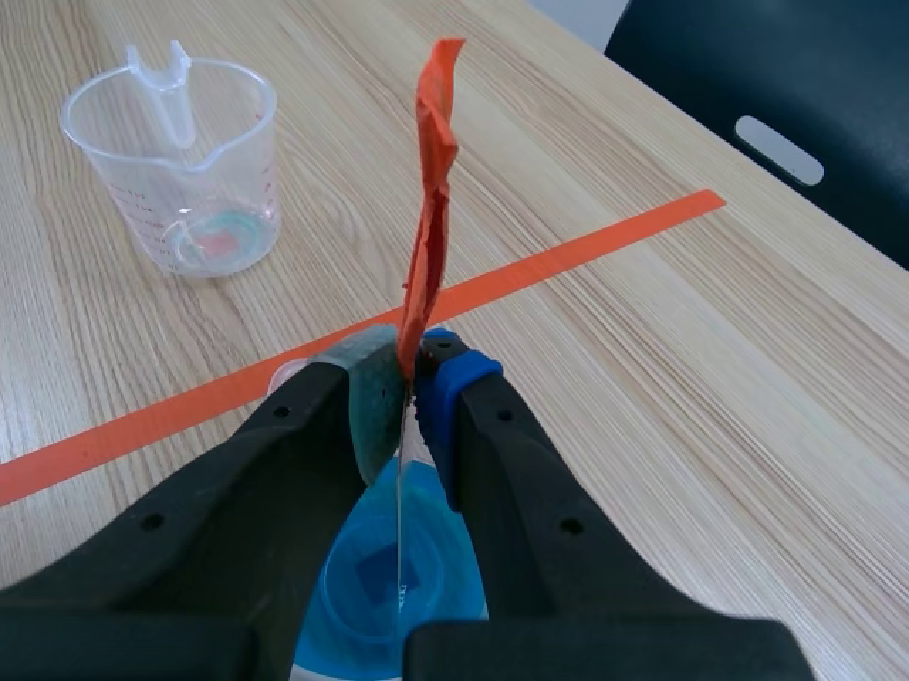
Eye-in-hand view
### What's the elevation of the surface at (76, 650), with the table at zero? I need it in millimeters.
191

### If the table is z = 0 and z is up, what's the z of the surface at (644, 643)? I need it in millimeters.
195

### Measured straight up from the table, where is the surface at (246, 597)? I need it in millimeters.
162

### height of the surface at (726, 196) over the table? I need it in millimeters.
0

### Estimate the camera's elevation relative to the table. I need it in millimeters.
243

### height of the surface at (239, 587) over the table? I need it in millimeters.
164

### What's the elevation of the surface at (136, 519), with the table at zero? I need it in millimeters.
176

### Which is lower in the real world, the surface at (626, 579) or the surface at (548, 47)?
surface at (548, 47)

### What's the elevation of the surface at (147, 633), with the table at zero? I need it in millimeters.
191

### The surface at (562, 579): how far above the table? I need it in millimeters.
182

